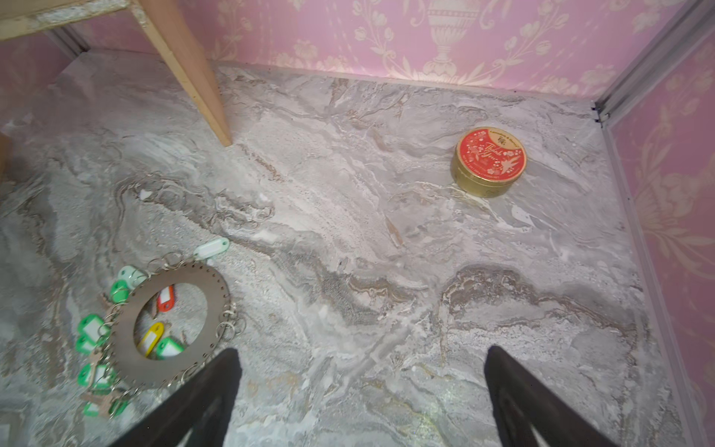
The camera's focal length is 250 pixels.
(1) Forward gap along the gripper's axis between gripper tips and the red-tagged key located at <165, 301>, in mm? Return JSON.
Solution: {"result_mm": 191}
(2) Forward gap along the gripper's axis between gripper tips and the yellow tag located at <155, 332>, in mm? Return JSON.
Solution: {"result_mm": 161}
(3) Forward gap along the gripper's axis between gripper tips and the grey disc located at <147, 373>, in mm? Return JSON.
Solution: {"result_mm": 125}
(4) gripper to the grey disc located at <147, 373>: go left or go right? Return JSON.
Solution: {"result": "left"}
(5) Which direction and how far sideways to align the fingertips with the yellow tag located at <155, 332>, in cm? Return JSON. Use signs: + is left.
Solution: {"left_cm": 25.5}
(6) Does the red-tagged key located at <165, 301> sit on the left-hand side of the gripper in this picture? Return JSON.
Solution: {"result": true}
